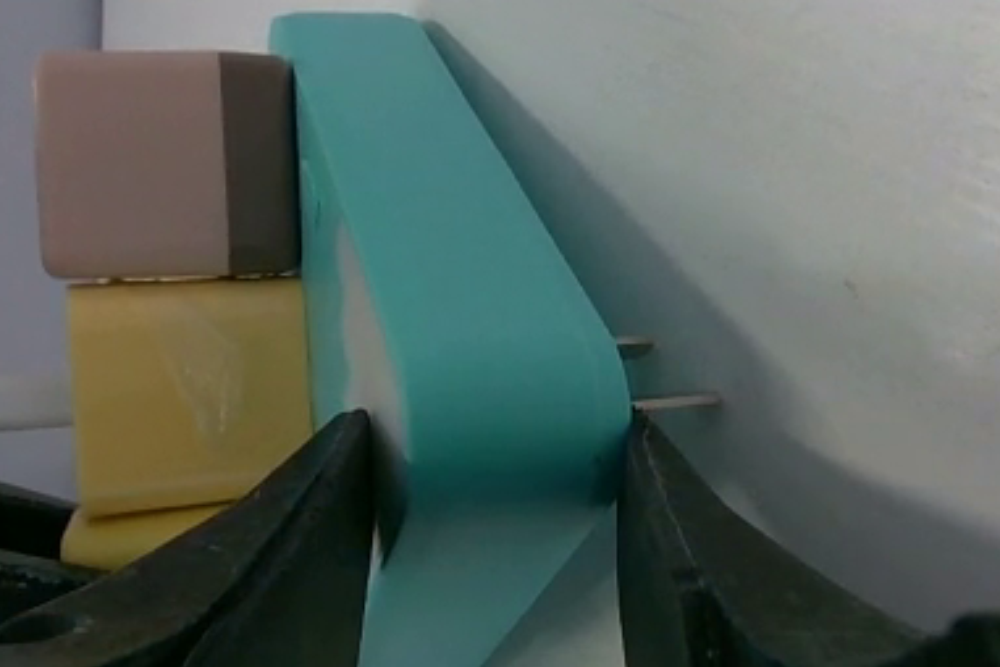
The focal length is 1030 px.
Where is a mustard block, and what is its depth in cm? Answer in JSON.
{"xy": [187, 371], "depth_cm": 18.5}
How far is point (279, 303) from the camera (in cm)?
19.0
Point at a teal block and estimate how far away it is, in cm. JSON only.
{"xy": [455, 329], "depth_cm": 13.3}
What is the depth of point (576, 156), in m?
0.177
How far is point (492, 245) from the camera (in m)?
0.149
